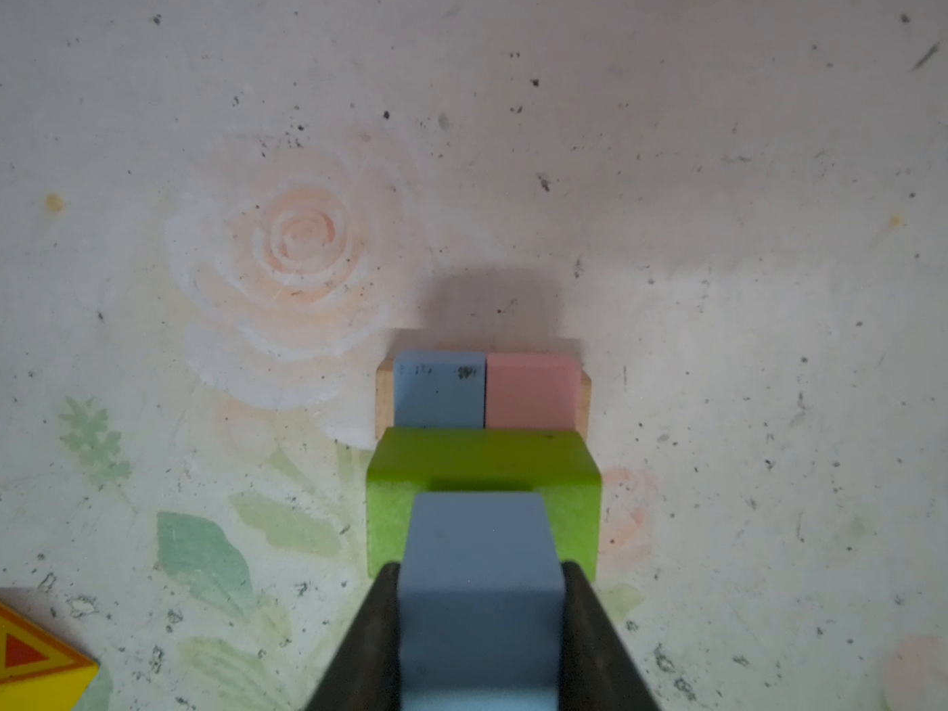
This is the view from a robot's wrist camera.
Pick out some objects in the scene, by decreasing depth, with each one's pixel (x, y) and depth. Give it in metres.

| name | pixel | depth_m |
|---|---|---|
| wooden block | [384, 384] | 0.155 |
| pink block | [524, 391] | 0.142 |
| blue block | [432, 389] | 0.141 |
| green block | [558, 466] | 0.121 |

